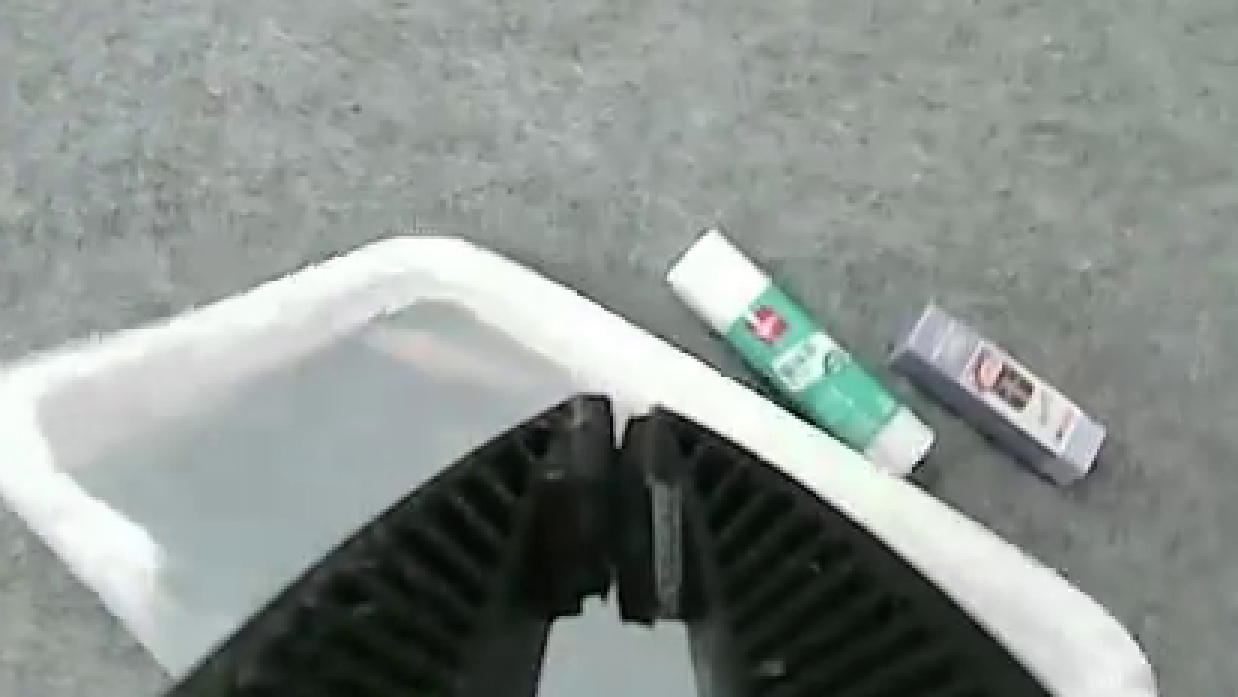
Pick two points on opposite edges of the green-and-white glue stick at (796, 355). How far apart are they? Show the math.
Actual size ~ 8.1 cm
Edge pixels: (685, 250), (913, 466)
Apparent size = sqrt((913 - 685)**2 + (466 - 250)**2) = 314 px
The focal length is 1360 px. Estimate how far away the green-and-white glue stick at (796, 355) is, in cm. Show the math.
Depth = focal length * actual size / apparent size = 1360 * 8.1 / 314 = 35.1 cm
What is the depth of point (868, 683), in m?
0.092
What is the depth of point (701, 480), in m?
0.120
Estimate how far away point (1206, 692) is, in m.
0.362
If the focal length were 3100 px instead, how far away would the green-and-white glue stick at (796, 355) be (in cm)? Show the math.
Depth = focal length * actual size / apparent size = 3100 * 8.1 / 314 = 80.0 cm
